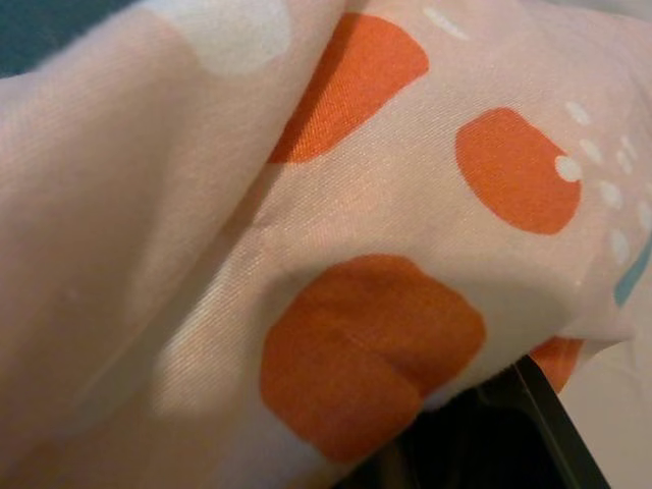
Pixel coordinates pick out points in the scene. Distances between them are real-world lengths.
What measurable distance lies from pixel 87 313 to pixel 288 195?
0.04m

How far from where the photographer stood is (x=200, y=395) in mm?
63

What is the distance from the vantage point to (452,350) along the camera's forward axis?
0.212 ft

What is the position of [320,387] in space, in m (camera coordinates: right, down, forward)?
(-0.001, 0.022, 0.061)

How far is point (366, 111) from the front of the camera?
0.07 m

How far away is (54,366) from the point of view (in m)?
0.07

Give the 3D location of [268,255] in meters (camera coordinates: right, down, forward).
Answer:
(-0.009, 0.002, 0.066)

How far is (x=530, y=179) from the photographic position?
7.0cm

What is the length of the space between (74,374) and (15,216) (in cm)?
2.8

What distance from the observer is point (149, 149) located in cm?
6.9

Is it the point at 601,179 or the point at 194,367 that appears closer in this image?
the point at 194,367

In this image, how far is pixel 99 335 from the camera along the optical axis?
0.07 metres

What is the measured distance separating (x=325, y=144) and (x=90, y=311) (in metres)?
0.05

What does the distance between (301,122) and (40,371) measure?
6.2cm

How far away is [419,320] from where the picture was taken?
6.1 cm

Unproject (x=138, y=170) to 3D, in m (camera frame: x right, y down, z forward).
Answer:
(-0.032, -0.012, 0.069)

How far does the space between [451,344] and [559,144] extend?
47mm

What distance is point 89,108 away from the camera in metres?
0.07
